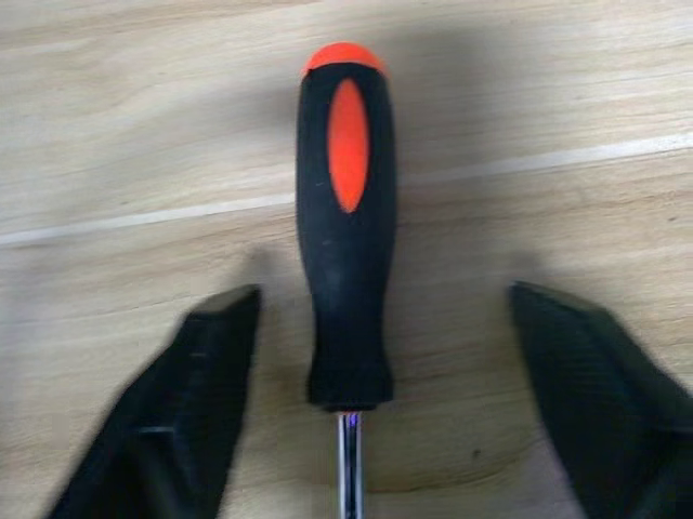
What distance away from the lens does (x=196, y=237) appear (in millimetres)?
120

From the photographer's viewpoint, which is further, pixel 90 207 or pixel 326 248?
pixel 90 207

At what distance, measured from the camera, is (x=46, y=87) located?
14.4 cm

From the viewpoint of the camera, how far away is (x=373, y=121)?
0.10 m

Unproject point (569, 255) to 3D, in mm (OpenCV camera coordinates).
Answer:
(58, -3, 109)

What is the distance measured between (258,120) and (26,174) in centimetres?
7.6

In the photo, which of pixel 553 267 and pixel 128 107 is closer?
pixel 553 267

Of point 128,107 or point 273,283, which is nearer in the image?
point 273,283

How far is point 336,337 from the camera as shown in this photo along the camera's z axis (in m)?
0.09

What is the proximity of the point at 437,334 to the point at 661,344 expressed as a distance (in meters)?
0.05

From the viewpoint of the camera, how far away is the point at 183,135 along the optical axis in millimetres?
131

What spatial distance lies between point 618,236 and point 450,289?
47mm

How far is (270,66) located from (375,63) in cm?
4.5

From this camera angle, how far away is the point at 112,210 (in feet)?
0.41

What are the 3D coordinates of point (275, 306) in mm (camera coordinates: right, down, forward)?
(-18, 11, 112)

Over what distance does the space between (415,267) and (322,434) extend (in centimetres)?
4.7

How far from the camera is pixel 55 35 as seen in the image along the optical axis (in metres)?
0.15

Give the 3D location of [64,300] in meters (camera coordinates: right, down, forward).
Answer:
(-0.079, 0.010, 0.120)

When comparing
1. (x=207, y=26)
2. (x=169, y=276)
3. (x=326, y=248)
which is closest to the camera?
(x=326, y=248)

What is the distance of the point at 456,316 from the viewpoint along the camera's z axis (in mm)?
106

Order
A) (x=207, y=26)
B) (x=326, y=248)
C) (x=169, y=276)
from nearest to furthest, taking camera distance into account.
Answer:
(x=326, y=248)
(x=169, y=276)
(x=207, y=26)

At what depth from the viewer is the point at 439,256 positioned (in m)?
0.11

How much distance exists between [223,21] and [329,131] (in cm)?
7.6
